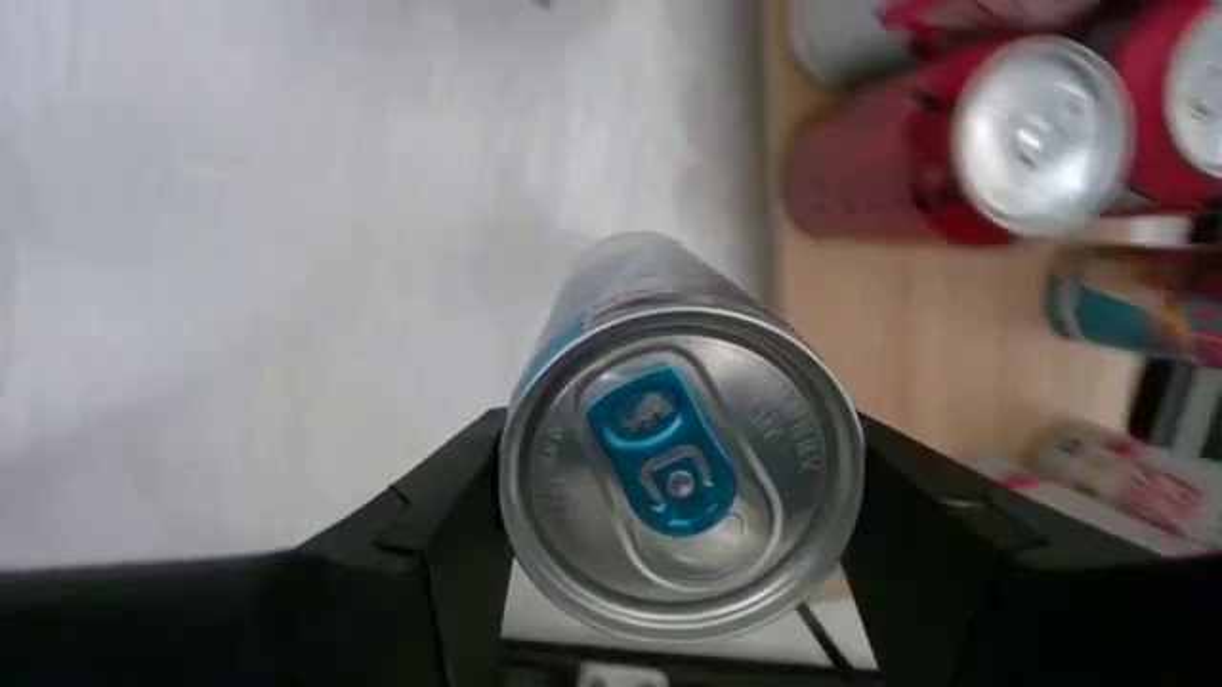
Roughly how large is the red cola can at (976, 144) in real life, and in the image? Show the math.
Actual size ≈ 12.5 cm
Edge pixels: (782, 167), (1130, 127)
Size in the image = √((1130 − 782)² + (167 − 127)²) = 350 px
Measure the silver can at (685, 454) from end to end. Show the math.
Actual size ≈ 5.6 cm
Edge pixels: (604, 631), (755, 303)
Size in the image = √((755 − 604)² + (631 − 303)²) = 361 px
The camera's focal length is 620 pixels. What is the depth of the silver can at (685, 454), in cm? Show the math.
Distance from the camera = focal length × actual size ÷ size in the image = 620 × 5.6 ÷ 361 = 9.6 cm
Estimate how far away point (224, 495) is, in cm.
32.8
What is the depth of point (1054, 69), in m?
0.18
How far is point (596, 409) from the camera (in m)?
0.09
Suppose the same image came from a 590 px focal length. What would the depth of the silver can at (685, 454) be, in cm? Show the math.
Distance from the camera = focal length × actual size ÷ size in the image = 590 × 5.6 ÷ 361 = 9.2 cm
